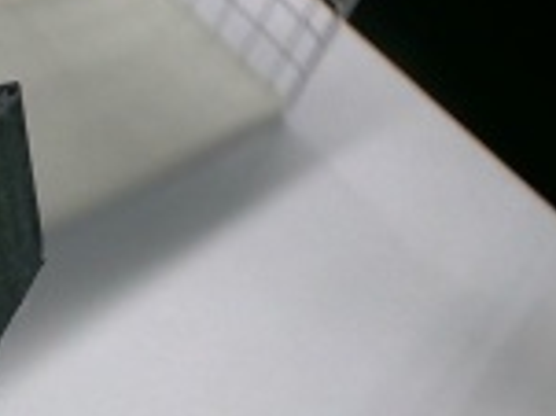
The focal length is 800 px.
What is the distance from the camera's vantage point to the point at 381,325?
1.393 feet

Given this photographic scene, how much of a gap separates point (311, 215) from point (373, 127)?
113 millimetres

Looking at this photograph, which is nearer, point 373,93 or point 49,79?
point 49,79

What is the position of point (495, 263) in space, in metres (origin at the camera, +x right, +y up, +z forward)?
(0.137, -0.034, 0.506)

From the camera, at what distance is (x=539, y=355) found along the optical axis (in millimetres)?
467

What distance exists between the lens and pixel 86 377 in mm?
329

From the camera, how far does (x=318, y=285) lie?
0.422 metres

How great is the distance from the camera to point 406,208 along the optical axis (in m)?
0.500

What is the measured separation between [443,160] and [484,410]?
0.633ft

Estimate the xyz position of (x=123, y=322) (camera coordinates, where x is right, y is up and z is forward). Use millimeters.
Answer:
(-67, -49, 354)

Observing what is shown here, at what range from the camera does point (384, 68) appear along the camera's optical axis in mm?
595

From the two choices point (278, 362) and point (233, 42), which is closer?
point (278, 362)

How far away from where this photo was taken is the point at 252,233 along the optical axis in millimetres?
425

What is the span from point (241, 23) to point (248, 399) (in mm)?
278

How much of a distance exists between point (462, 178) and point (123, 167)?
0.249m

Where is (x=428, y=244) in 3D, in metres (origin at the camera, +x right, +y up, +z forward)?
(0.092, -0.022, 0.487)

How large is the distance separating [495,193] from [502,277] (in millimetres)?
81

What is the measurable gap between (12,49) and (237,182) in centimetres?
14.1

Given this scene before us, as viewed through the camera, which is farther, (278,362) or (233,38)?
(233,38)

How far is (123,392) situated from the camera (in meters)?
0.333

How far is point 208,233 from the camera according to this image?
16.14 inches
